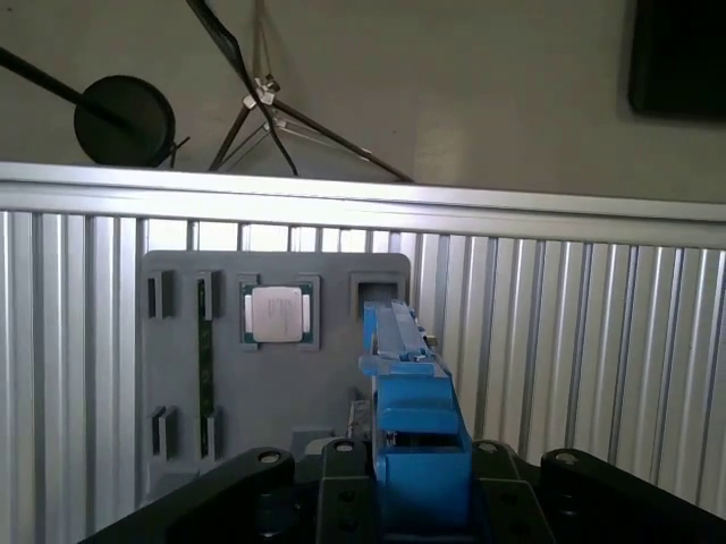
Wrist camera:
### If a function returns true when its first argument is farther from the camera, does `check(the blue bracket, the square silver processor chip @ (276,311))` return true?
no

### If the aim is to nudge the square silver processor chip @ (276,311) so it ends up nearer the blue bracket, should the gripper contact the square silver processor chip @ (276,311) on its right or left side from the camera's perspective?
left

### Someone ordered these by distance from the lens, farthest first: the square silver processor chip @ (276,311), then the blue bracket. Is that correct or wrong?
correct

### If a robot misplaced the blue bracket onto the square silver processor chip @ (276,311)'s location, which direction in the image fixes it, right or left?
right

